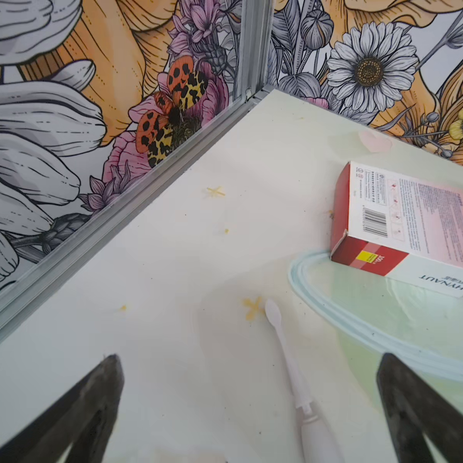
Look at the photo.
Q1. How far does the hand need to go straight ahead to be even with the white electric toothbrush? Answer in a sentence.
A1. Along the gripper's pointing direction, the white electric toothbrush lies ahead of the fingertips by 3.4 centimetres.

Q2. You're looking through the wrist camera. How would you move to aim straight at the white electric toothbrush? Answer in a sentence.
A2. For the TCP to aim directly at the white electric toothbrush, the required in-plane correction is 4.8 centimetres to the right and 12.6 centimetres down.

